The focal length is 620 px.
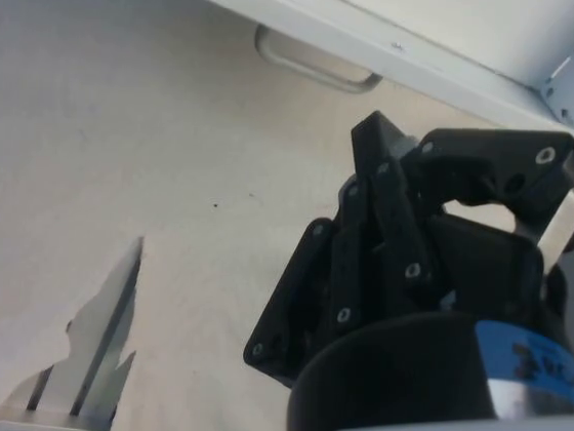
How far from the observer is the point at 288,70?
0.53 metres

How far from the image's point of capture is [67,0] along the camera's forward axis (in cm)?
45.4

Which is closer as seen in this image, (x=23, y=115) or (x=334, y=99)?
(x=23, y=115)

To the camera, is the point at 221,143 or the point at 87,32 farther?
the point at 221,143

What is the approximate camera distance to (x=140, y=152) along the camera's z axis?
515 mm

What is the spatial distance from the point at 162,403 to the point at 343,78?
1.195ft

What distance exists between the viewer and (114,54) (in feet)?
1.57

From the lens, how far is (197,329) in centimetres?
60.5

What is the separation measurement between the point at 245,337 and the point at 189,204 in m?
0.16

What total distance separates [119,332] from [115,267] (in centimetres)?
7.0

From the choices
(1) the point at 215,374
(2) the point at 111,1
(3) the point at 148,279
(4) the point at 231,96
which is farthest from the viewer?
(1) the point at 215,374

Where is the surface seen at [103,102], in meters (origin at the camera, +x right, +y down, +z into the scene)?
(-0.142, -0.087, 0.490)

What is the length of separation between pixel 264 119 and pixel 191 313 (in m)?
0.20

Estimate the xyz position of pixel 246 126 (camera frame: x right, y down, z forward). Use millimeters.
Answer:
(-34, -76, 535)

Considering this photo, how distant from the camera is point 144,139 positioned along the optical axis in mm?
512

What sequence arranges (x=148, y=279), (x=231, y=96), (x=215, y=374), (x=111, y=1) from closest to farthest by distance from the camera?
1. (x=111, y=1)
2. (x=231, y=96)
3. (x=148, y=279)
4. (x=215, y=374)

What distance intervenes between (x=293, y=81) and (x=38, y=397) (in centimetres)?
37.2

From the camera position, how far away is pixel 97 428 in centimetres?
60.3

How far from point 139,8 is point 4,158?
153mm

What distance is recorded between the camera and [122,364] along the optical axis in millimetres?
588

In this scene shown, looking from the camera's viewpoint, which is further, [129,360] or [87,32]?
[129,360]

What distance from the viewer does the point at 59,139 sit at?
0.49 m

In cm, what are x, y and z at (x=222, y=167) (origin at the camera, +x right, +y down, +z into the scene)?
(-5.6, -4.1, 54.3)
